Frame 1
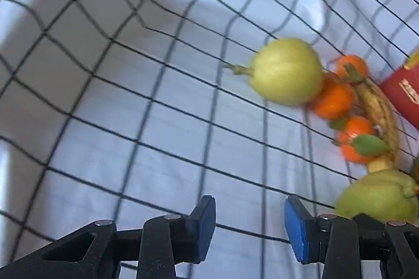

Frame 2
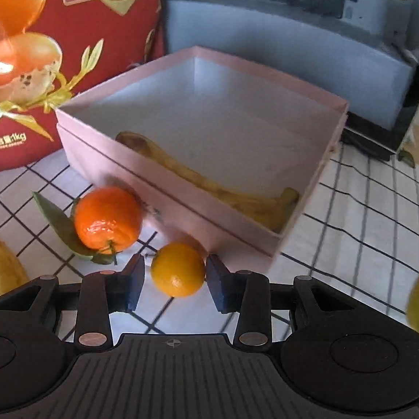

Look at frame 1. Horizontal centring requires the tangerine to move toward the left.
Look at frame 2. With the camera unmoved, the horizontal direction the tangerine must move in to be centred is right.
